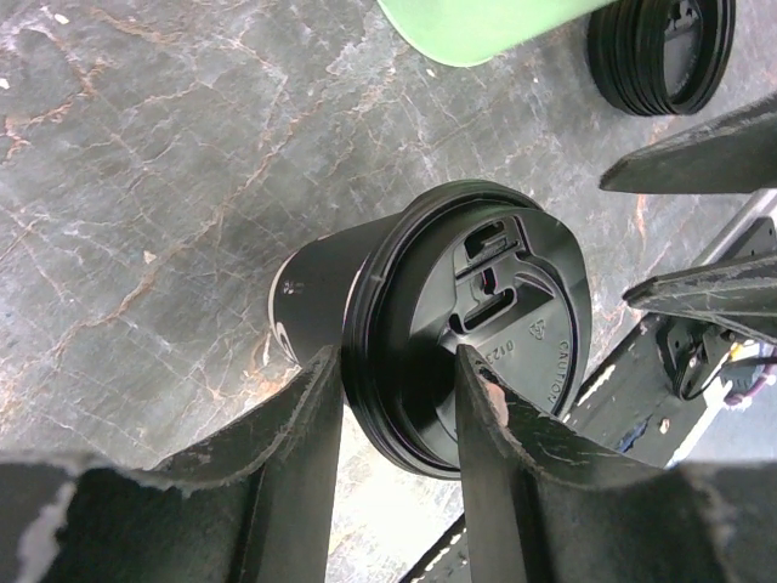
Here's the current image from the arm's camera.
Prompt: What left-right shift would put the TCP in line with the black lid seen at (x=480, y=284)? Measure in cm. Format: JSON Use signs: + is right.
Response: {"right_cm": 2.3}

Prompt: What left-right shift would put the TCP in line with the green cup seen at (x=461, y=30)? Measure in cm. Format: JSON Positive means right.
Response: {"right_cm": 3.1}

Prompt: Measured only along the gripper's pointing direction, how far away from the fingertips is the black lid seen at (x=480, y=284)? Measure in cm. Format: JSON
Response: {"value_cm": 1.5}

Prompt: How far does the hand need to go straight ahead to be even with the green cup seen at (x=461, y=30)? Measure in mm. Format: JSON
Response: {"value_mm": 175}

